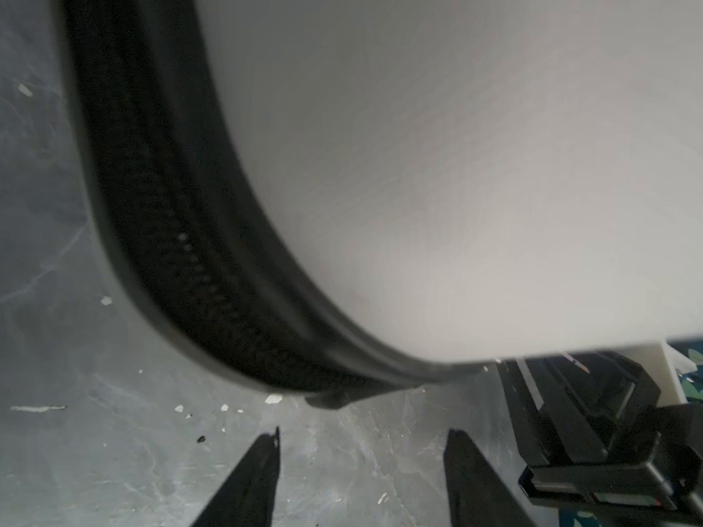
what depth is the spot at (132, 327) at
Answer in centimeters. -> 19.5
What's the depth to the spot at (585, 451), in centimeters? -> 17.2
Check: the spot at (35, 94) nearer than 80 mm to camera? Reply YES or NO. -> NO.
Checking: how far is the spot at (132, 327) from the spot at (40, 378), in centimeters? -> 4.1
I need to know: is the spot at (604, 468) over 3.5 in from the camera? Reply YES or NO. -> YES.
